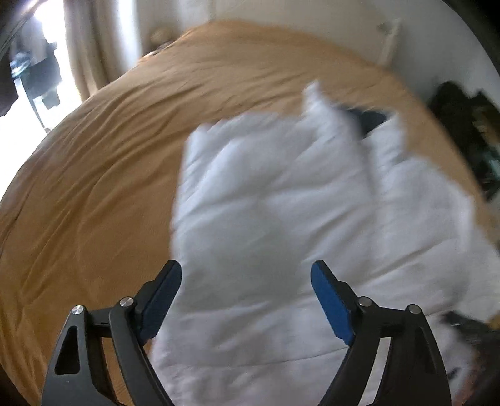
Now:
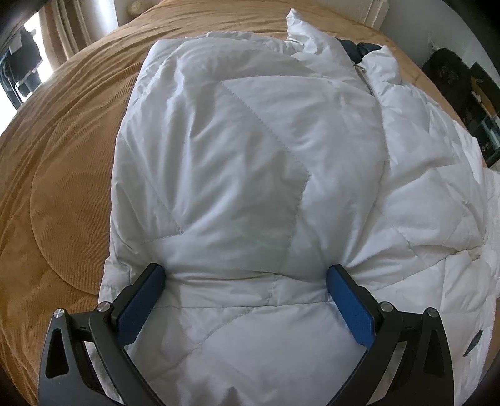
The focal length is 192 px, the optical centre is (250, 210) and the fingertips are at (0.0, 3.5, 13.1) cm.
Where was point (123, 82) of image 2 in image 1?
[160, 156]
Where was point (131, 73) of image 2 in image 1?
[166, 145]
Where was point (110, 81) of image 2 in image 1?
[146, 148]
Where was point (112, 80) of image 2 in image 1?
[147, 148]
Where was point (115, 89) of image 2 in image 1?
[152, 162]
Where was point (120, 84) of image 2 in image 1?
[157, 157]
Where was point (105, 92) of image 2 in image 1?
[143, 162]
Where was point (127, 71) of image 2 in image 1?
[161, 142]
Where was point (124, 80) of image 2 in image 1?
[160, 152]
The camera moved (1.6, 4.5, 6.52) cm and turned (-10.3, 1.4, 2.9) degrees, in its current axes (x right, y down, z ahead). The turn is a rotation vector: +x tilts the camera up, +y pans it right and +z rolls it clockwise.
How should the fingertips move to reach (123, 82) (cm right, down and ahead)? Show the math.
Same point in image 1: (160, 156)
Lens distortion: too large to triangulate
Depth ≈ 15.3 cm
Right of the camera ≈ -15.1 cm
Down from the camera ≈ -15.2 cm
Offset = (right, down, depth) - fingertips = (-15.1, -15.2, 15.3) - (0.0, 3.5, 13.1) = (-15.1, -18.7, 2.2) cm
If I closed now, would that point be between the fingertips? no
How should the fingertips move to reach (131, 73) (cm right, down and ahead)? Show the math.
Same point in image 1: (166, 145)
Lens distortion: too large to triangulate
Depth ≈ 15.9 cm
Right of the camera ≈ -14.9 cm
Down from the camera ≈ -17.1 cm
Offset = (right, down, depth) - fingertips = (-14.9, -17.1, 15.9) - (0.0, 3.5, 13.1) = (-14.9, -20.6, 2.8) cm
If I closed now, would that point be between the fingertips? no
